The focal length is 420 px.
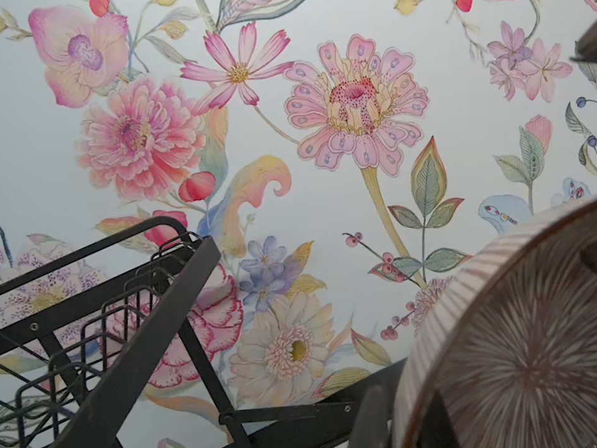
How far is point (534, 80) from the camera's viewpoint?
0.417 metres

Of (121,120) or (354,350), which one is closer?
(121,120)

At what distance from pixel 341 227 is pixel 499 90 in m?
0.230

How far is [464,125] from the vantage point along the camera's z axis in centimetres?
44.0

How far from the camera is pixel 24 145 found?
0.476 m

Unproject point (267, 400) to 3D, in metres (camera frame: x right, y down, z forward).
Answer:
(-0.029, 0.190, 0.542)

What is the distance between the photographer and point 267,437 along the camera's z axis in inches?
16.76

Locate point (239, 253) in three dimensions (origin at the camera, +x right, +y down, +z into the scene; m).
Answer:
(-0.058, 0.028, 0.499)

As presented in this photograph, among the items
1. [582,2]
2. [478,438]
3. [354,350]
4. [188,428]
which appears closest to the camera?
[478,438]

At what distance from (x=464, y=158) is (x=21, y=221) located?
0.458 m

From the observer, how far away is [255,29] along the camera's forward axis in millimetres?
428

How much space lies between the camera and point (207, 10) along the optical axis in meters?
0.426

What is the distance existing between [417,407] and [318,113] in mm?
398

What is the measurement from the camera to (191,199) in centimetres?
48.4

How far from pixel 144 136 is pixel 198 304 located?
0.176 meters

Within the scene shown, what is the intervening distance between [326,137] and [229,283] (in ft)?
0.610

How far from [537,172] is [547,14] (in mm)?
168

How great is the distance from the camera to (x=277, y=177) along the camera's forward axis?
1.548ft

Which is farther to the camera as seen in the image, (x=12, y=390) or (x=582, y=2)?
(x=12, y=390)

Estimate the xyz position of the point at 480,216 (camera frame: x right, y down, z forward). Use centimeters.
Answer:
(21.6, -0.8, 47.0)

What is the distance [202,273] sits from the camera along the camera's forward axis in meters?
0.317

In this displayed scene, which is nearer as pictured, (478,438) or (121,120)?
(478,438)

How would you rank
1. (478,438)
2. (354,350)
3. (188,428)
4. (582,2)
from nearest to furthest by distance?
(478,438), (582,2), (354,350), (188,428)
